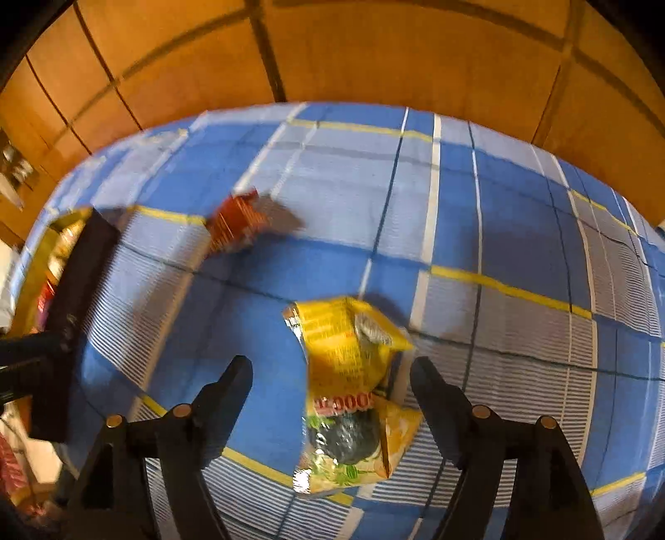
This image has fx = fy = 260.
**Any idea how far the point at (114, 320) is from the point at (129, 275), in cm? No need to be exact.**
Approx. 5 cm.

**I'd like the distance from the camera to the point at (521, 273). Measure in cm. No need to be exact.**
Approx. 16 cm.

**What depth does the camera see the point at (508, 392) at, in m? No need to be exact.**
Approx. 0.13 m.

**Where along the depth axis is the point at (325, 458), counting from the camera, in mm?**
Approx. 105 mm.

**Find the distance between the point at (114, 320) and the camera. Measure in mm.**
Approx. 175 mm.

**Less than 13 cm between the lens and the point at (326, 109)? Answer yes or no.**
No.

